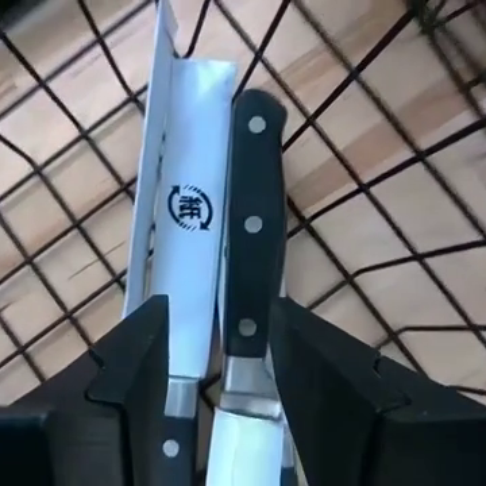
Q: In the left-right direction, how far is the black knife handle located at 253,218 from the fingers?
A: 1.6 cm to the right.
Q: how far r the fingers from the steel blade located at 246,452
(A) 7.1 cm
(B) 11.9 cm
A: A
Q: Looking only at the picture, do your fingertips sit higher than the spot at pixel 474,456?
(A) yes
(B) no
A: A
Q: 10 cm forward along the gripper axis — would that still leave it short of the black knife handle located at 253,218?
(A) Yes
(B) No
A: B
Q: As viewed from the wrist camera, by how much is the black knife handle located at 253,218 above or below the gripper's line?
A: 1.2 cm up.
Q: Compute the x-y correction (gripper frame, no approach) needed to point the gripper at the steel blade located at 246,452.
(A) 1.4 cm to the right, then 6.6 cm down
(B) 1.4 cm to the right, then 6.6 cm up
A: A
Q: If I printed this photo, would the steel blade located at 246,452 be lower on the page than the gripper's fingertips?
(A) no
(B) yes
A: B
